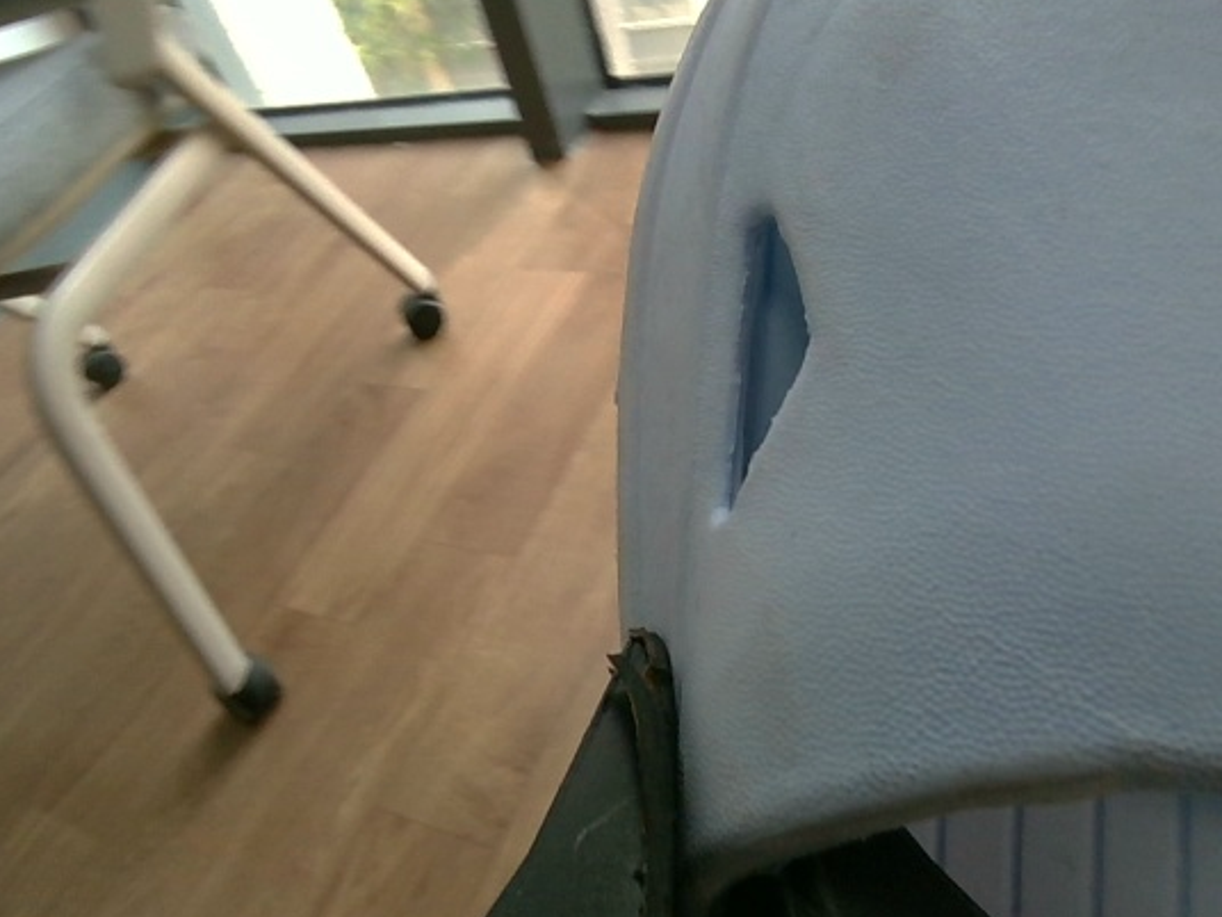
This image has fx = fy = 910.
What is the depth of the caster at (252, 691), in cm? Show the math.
Physical size ≈ 5.0 cm
Edge pixels: (230, 714), (272, 672)
Size in pixels = √((272 - 230)² + (714 - 672)²) = 59 px
Distance = focal length × physical size / size in pixels = 910 × 5.0 / 59 = 77.1 cm
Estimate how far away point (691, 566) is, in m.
0.081
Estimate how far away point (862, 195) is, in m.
0.073
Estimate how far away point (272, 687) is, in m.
0.822
